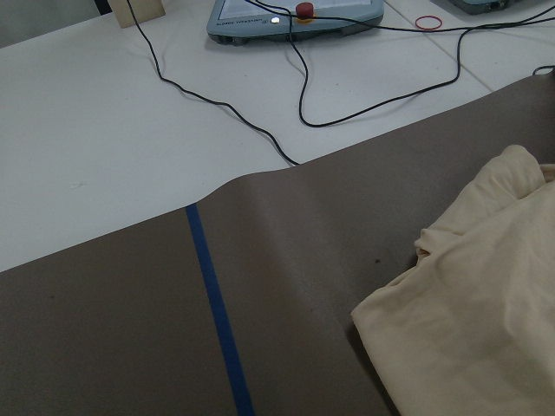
<question>How far off is the spot at (342, 303) from whoever took this picture?
a. 11 in
b. 7 in
c. 18 in</question>
<answer>a</answer>
<question>Which object lies further away from the lens, the spot at (457, 13) or the spot at (514, 115)?
a. the spot at (514, 115)
b. the spot at (457, 13)</question>
<answer>b</answer>
<question>What is the distance between the camera and the spot at (16, 367)?
a. 21 in
b. 11 in</question>
<answer>b</answer>
<question>I need the actual distance from the spot at (52, 308) to the spot at (264, 46), not the on-screen one.
a. 21 in
b. 11 in</question>
<answer>a</answer>
<question>What distance is the spot at (264, 46) from the camera at?
a. 13 in
b. 58 in
c. 27 in</question>
<answer>c</answer>
<question>Give me the depth of the spot at (52, 308).
a. 12 in
b. 48 in
c. 19 in
d. 31 in</question>
<answer>a</answer>
<question>Any idea how far the spot at (457, 13) is from the spot at (342, 303)?
a. 23 in
b. 11 in
c. 51 in
d. 112 in</question>
<answer>a</answer>
<question>How long would a straight line from the spot at (514, 115) to the spot at (16, 367) be?
a. 18 in
b. 31 in</question>
<answer>a</answer>
